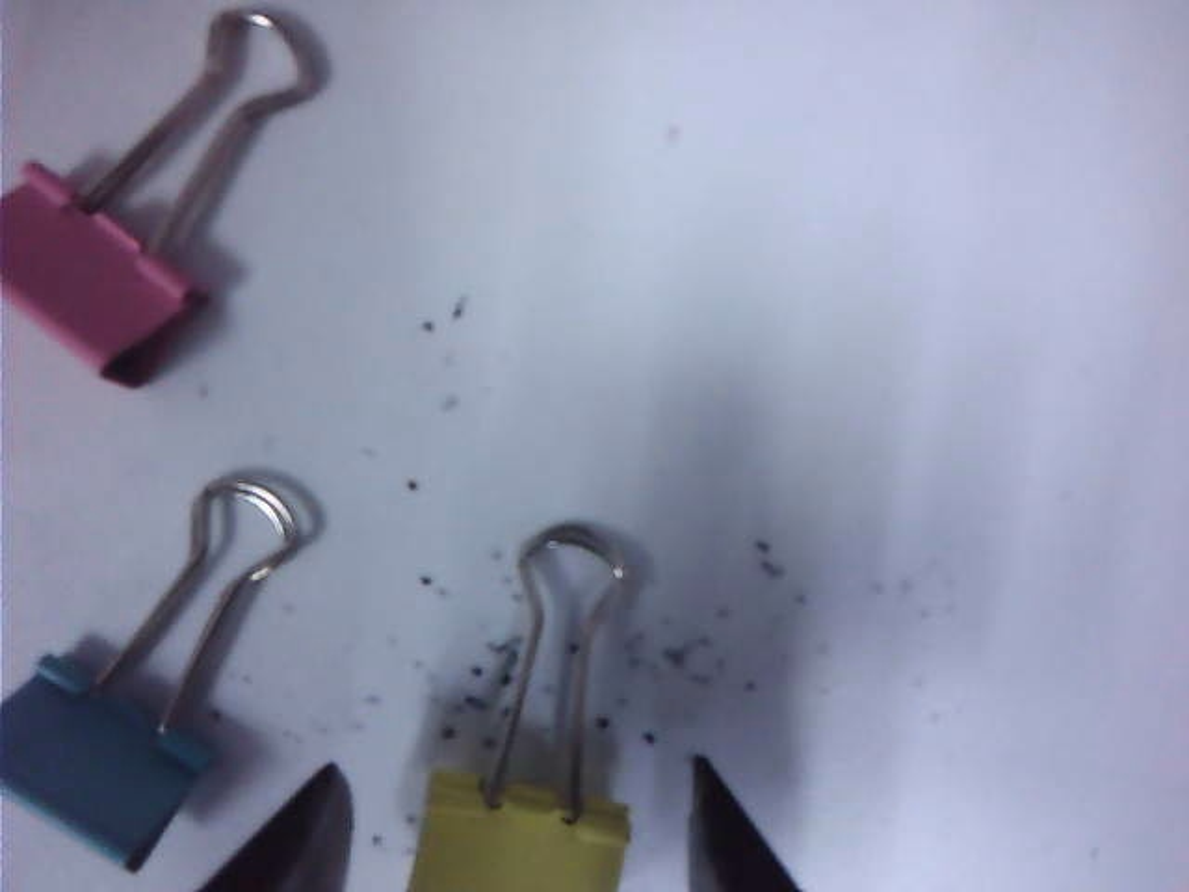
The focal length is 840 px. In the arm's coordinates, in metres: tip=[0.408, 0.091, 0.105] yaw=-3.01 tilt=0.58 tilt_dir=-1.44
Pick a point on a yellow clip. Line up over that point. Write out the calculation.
Yellow clip: at (524, 826)
Going straight down, the gripper lands at: (541, 723)
Offset right in the image ≈ -0.001 m
Offset up in the image ≈ -0.010 m
Image right, in the arm's axes = (cos(yaw), sin(yaw)) = (cos(-3.01), sin(-3.01)) = (-0.991, -0.131)
Image up, in the arm's axes = (-sin(yaw), cos(yaw)) = (0.131, -0.991)
Move = offset right × image right + offset up × image up = -0.001 × (-0.991, -0.131) + (-0.010) × (0.131, -0.991) = (0.000, 0.010) m
Goal = tip + move = (0.408, 0.091) + (0.000, 0.010) = (0.408, 0.101) m
Length of the move = √(0.000² + 0.010²) = 0.010 m
Lined up before the move (within 0.02 m)? 0.010 < 0.02, so yes
